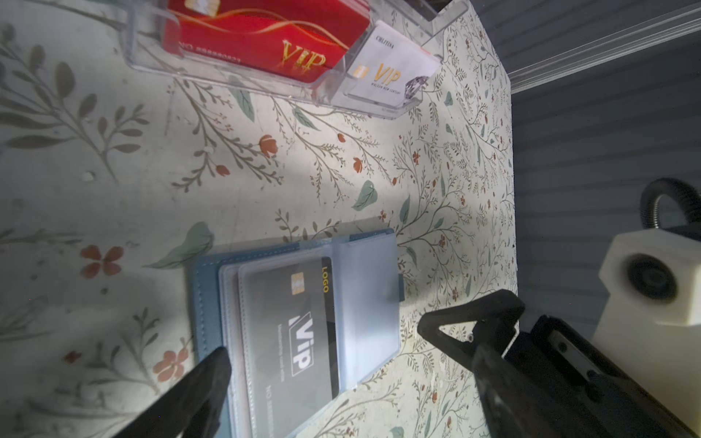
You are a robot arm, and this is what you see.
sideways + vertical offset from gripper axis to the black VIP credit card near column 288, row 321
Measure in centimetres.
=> left: 3.3, down: 2.1
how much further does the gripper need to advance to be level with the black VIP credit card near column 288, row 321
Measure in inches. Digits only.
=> 1.5
